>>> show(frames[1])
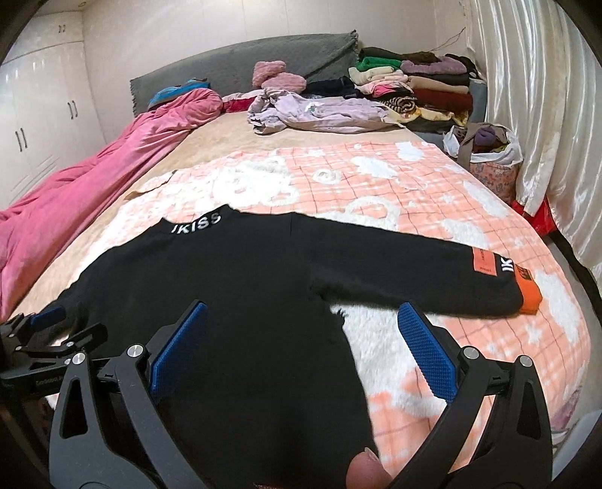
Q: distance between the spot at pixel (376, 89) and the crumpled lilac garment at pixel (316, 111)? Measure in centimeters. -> About 77.4 centimeters apart.
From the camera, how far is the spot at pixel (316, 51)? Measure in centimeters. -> 148.2 centimeters from the camera.
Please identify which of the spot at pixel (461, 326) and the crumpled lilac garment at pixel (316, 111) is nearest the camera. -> Should be the spot at pixel (461, 326).
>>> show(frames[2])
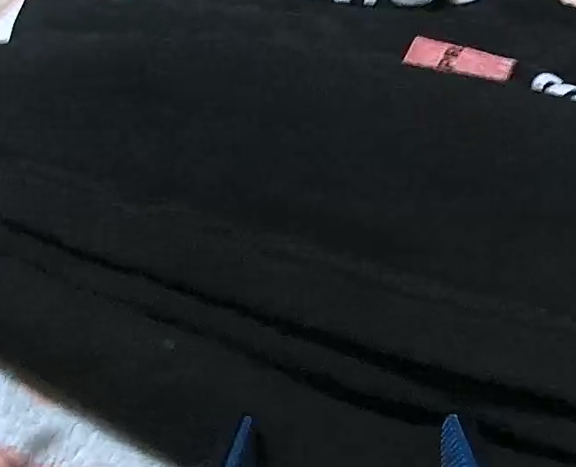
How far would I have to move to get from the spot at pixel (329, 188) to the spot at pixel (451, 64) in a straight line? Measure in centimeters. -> Roughly 7.8 centimeters.
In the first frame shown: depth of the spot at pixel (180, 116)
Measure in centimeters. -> Around 108.7 centimeters.
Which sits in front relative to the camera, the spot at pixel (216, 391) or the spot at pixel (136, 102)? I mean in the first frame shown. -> The nearer one is the spot at pixel (216, 391).
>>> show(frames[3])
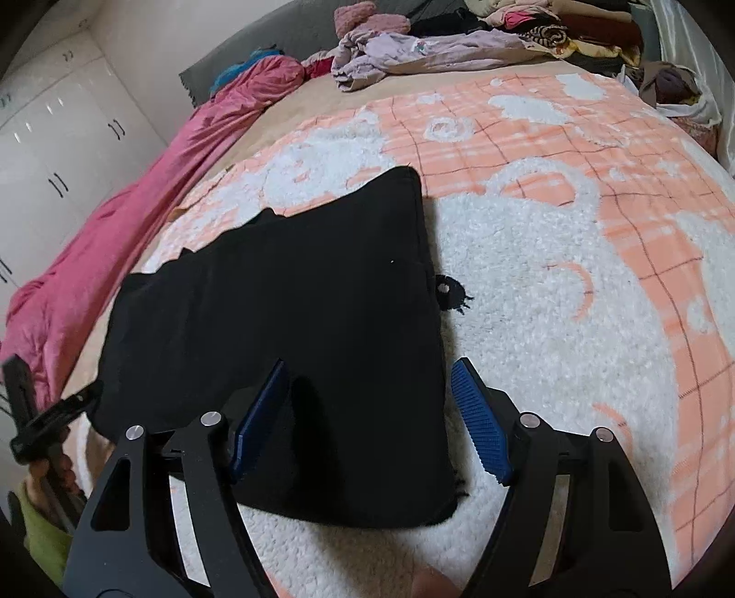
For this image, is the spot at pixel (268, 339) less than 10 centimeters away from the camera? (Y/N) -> N
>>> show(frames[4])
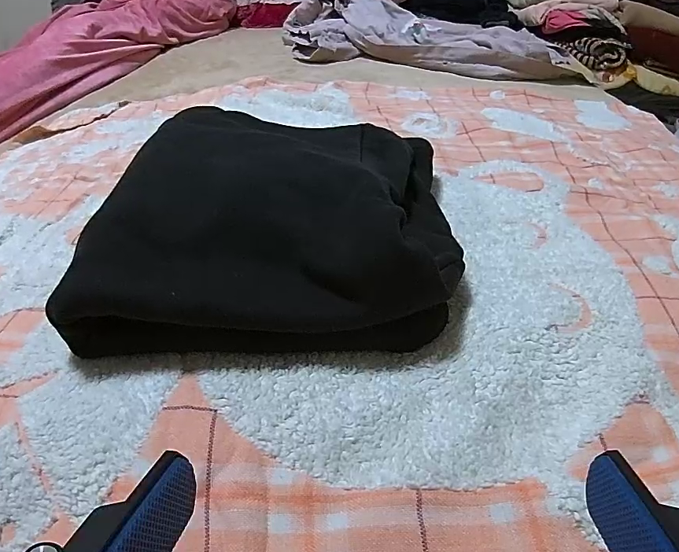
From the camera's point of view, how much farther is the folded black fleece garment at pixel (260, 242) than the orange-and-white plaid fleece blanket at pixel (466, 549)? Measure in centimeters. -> The gap is 8.0 centimeters.
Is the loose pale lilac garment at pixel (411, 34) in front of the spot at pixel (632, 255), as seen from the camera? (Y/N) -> N
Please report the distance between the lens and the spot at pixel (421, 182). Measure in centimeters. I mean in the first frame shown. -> The camera is 44.7 centimeters from the spot at pixel (421, 182).
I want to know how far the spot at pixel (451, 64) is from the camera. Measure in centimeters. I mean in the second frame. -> Estimated at 18.6 centimeters.
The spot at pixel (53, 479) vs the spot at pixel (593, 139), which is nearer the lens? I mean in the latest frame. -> The spot at pixel (53, 479) sits closer.
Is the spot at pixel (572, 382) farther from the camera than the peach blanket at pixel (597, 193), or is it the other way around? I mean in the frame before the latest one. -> My answer is the peach blanket at pixel (597, 193).
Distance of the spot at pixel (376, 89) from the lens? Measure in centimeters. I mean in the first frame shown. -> I'd estimate 129.7 centimeters.
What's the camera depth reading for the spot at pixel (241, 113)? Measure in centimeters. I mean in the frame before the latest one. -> Looks like 88.0 centimeters.
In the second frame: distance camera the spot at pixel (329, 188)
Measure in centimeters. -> The camera is 14.9 centimeters from the spot at pixel (329, 188).
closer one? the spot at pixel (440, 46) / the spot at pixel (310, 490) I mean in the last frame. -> The nearer one is the spot at pixel (310, 490).
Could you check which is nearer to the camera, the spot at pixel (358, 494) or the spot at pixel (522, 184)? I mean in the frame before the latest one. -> The spot at pixel (358, 494) is in front.
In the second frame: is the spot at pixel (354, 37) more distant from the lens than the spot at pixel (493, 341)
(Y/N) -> Y
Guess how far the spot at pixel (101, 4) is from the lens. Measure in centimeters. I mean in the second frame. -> Around 26.4 centimeters.
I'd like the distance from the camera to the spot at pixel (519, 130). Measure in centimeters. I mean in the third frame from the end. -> It's 13.3 centimeters away.
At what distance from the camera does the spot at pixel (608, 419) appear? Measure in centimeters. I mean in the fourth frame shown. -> 17.7 centimeters, roughly.
